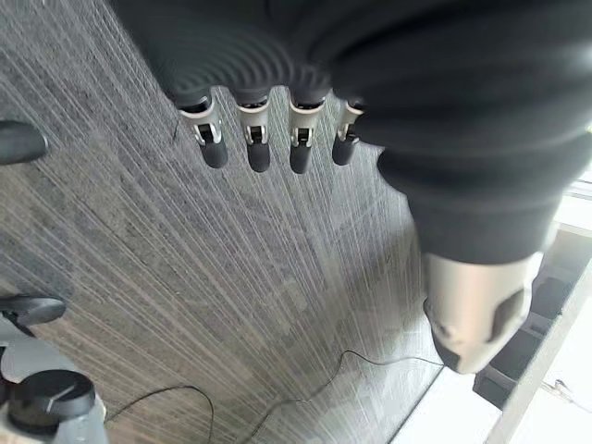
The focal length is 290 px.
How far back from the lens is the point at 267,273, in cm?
102.1 centimetres
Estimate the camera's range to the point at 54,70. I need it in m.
0.503 metres
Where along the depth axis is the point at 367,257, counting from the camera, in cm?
144.0 centimetres
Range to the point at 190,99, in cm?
10.4 centimetres
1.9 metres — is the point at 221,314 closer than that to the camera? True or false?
true
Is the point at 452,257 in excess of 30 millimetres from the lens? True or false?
true
